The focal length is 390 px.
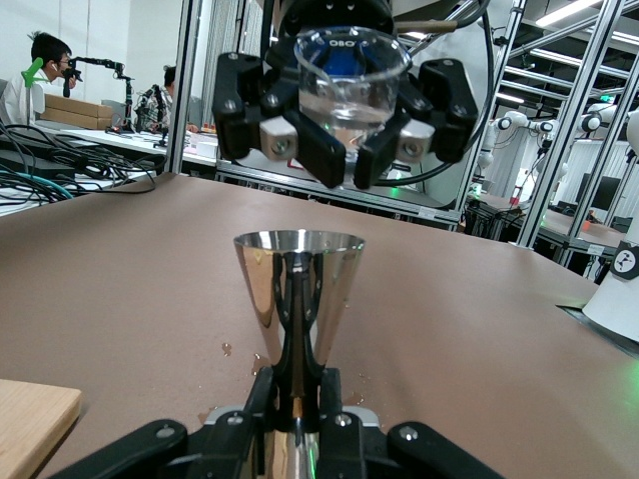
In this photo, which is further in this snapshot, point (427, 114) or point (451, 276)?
point (451, 276)

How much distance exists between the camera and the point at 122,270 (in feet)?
1.55

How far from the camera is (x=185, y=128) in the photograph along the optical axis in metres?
1.18

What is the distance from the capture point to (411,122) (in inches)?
8.71

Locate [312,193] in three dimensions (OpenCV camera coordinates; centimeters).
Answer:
(-3.0, -21.1, 178.8)

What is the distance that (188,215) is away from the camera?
0.77 metres

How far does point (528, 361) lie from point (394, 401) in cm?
22.9

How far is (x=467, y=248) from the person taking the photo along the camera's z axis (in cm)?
106.6

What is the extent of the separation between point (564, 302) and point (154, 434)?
2.717ft

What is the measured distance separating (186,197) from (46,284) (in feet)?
1.81

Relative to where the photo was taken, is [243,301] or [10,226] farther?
[10,226]

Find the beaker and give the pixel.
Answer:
(350, 86)

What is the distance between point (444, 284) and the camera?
2.283 feet

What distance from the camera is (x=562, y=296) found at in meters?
0.78

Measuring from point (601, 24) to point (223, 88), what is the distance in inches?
54.22

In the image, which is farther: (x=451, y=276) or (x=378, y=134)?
(x=451, y=276)

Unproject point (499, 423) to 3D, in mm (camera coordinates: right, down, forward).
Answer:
(157, 161, 333)

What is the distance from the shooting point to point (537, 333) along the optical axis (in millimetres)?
558
